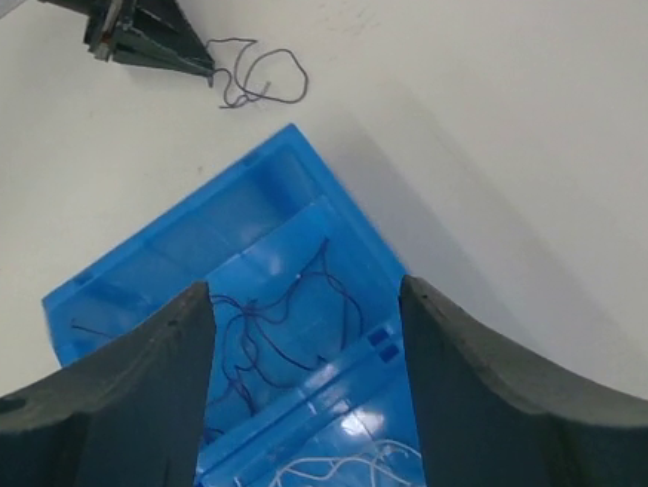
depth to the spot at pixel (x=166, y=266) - 419 mm
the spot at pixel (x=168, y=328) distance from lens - 108 mm
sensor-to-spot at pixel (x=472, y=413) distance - 87 mm
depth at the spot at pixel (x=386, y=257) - 346 mm
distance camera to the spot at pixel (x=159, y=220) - 376 mm
